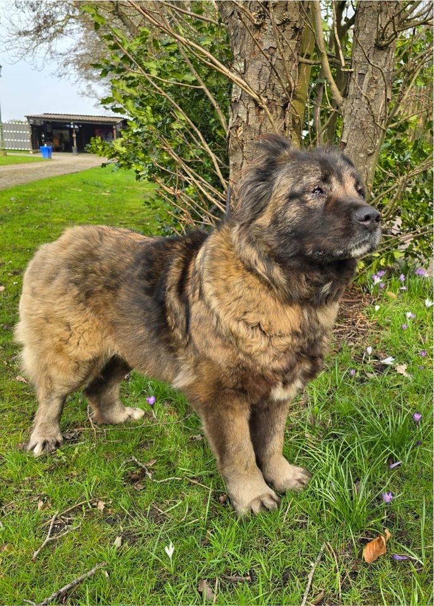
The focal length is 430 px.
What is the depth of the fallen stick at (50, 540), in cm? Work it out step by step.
Edge pixels: (31, 559), (80, 523)
True span ≈ 33.5 cm
Span in the image = √((80 - 31)² + (559 - 523)²) = 61 px
Distance = focal length · true span / span in the image = 430 · 33.5 / 61 = 236.1 cm
